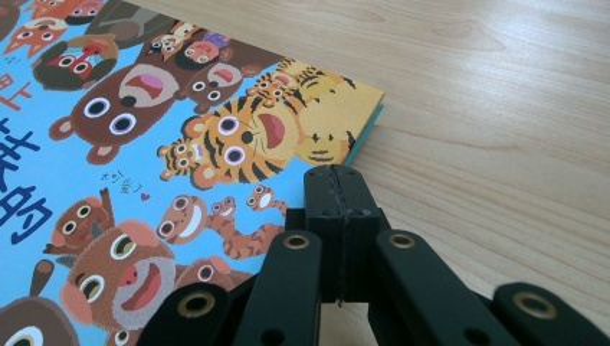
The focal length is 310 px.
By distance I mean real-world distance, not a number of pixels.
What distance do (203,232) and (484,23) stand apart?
0.185 metres

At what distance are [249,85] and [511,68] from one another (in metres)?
0.131

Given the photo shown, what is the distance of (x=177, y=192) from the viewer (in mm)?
113

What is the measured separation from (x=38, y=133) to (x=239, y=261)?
0.110 metres

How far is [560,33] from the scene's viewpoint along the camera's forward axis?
16.7 cm

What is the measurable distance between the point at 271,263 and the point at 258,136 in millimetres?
70

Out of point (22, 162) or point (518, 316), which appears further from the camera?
point (22, 162)

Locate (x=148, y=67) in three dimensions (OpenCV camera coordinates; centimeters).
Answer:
(-7.4, -5.0, 14.9)

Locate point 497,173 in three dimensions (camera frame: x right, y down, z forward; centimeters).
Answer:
(8.0, 0.0, 12.9)

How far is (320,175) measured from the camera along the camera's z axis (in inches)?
3.80

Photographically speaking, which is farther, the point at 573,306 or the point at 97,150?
the point at 97,150

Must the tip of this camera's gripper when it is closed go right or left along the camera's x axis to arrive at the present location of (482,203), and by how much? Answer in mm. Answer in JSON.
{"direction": "right", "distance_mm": 62}

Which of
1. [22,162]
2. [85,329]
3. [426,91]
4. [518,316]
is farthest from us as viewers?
[426,91]

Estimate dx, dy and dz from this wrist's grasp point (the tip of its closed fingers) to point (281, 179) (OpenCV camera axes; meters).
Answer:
(-0.017, -0.004, 0.000)

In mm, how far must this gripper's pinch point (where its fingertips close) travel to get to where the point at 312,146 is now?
18

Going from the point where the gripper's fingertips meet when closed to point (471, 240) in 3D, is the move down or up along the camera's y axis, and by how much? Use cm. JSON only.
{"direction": "down", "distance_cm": 1.9}

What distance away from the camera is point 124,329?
92 millimetres

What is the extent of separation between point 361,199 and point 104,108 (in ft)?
0.405

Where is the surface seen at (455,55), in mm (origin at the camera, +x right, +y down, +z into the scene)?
(80, -62, 165)

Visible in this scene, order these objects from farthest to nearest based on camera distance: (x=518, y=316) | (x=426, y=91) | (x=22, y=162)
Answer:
(x=426, y=91), (x=22, y=162), (x=518, y=316)

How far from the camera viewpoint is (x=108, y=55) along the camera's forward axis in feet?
0.511

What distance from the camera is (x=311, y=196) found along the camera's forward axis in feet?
0.269

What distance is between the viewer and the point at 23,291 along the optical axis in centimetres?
10.0

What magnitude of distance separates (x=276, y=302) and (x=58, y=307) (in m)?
0.086

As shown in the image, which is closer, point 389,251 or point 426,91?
point 389,251

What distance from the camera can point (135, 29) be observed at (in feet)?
0.540

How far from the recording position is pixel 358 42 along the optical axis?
6.94 inches
